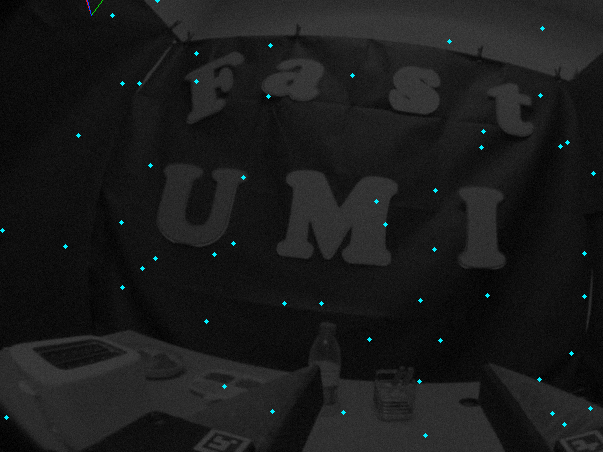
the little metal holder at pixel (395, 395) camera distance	20.5 inches
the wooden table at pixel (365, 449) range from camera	15.4 inches
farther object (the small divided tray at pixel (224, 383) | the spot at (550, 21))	the spot at (550, 21)
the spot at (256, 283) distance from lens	39.5 inches
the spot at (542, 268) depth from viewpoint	32.4 inches
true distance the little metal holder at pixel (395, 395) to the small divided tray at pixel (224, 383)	15.3 inches
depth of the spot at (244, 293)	39.3 inches
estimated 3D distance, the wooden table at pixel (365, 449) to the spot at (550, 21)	85.7 inches
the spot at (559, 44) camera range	37.3 inches
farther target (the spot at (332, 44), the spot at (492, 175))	the spot at (332, 44)
